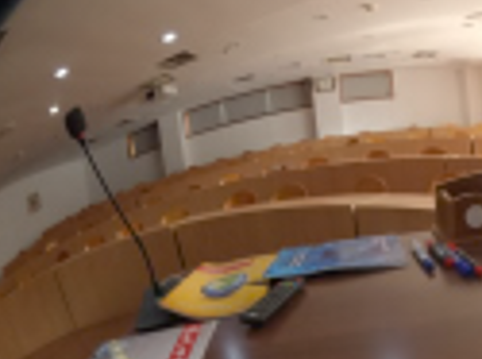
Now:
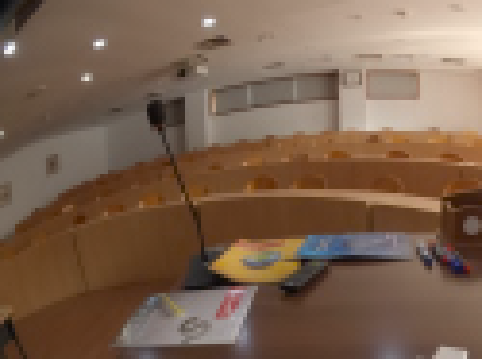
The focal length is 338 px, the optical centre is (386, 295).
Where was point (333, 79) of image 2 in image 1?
[305, 86]
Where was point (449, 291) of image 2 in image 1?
[458, 299]
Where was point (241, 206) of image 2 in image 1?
[219, 225]
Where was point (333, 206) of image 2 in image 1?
[315, 214]
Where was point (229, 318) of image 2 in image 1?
out of view
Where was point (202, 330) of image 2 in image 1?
out of view
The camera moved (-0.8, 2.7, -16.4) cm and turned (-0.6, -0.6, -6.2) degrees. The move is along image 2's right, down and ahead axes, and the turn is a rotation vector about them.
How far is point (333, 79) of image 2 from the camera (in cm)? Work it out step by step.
Match in image 1: (305, 86)
Lens distortion: too large to triangulate
Estimated depth ≈ 606.1 cm
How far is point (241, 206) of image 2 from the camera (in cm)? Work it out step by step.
Match in image 1: (219, 225)
Lens distortion: too large to triangulate
Estimated depth ≈ 252.7 cm
